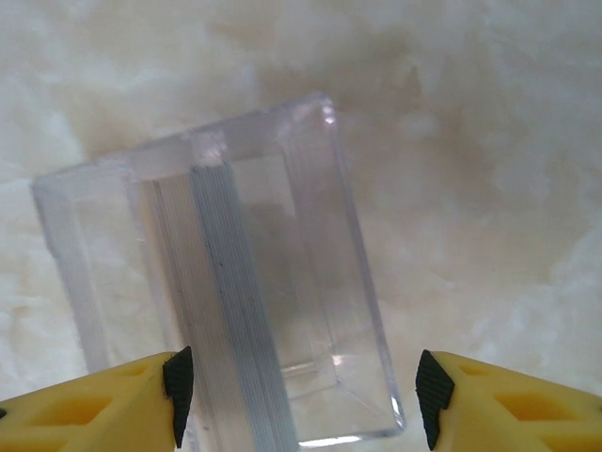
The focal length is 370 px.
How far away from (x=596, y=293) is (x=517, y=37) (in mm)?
126

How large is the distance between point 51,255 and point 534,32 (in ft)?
0.805

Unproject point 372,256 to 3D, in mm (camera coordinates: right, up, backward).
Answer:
(33, -12, -171)

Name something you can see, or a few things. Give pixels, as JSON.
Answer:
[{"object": "clear box", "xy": [319, 187]}, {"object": "credit cards", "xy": [230, 302]}]

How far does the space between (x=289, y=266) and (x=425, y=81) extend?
10.5cm

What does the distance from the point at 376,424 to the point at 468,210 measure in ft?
0.358

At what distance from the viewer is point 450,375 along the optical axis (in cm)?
7.5

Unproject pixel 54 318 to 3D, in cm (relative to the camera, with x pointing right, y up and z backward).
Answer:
(-11.3, -4.1, -16.7)

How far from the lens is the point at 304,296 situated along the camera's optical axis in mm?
170

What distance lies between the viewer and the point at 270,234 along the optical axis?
0.555 ft

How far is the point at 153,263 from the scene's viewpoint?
0.167m

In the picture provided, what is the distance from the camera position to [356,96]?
169 millimetres

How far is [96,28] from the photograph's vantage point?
0.164 m

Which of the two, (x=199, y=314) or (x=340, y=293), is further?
(x=340, y=293)

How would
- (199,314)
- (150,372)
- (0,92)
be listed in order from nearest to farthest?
(150,372)
(199,314)
(0,92)

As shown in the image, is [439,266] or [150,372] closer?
[150,372]

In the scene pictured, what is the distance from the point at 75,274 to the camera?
0.548 ft

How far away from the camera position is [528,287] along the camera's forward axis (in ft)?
0.569
